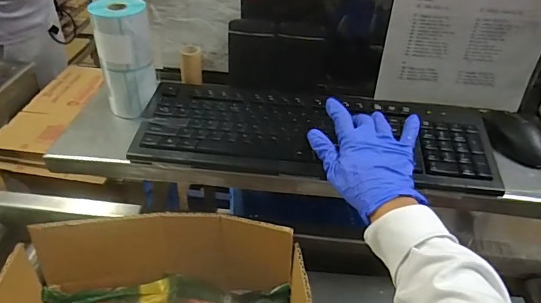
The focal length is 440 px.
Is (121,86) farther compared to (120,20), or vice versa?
(121,86)

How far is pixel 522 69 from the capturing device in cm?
62.7

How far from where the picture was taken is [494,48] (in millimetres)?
610

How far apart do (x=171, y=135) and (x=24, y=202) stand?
420 millimetres

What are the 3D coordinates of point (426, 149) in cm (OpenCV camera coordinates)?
(19.5, -0.3, 54.4)

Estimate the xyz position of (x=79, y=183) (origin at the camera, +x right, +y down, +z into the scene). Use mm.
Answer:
(-466, 79, 1063)

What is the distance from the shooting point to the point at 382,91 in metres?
0.666

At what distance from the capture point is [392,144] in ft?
1.558

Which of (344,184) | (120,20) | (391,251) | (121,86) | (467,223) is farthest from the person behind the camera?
(467,223)

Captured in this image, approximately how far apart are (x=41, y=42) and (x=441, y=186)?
1319mm

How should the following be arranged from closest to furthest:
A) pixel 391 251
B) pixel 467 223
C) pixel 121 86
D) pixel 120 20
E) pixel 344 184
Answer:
pixel 391 251
pixel 344 184
pixel 120 20
pixel 121 86
pixel 467 223

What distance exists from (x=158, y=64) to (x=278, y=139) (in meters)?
0.249

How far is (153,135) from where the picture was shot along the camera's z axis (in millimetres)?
551

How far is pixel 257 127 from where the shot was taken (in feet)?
1.835

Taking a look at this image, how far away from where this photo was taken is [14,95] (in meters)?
1.181

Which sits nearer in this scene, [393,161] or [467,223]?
[393,161]

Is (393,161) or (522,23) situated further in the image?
(522,23)

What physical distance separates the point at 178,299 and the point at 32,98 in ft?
3.176

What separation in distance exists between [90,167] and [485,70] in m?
0.564

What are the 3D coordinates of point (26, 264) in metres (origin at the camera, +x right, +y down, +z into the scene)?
(-0.229, 0.106, 0.409)

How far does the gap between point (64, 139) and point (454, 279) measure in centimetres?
48.4

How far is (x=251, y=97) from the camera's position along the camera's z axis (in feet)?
1.981

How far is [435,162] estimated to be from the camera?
52.7 centimetres
